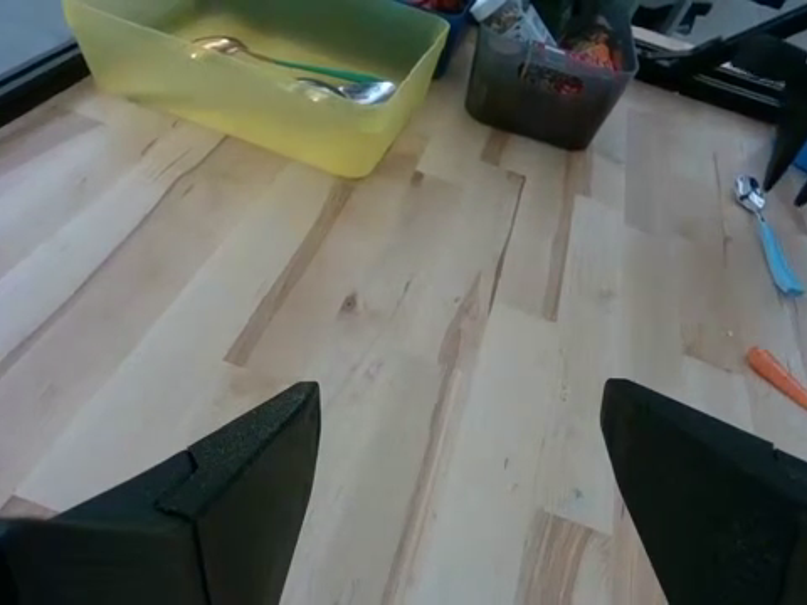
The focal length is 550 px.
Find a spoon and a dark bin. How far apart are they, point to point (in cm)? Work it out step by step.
Spoon: pixel (748, 187), depth ≈ 51.0 cm
Dark bin: pixel (516, 106), depth ≈ 48.3 cm
Gap in the image plane ≈ 23.4 cm
Depth gap = 51.0 − 48.3 = 2.7 cm
Straight-line distance = √(gap in the image plane² + depth gap²) = √(23.4² + 2.7²) = 23.6 cm
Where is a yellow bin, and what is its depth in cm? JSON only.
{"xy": [239, 94], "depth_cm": 38.5}
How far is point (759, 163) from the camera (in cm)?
56.2
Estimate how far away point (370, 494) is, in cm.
25.9
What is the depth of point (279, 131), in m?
0.398
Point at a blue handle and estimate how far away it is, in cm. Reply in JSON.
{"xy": [789, 286], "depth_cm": 41.7}
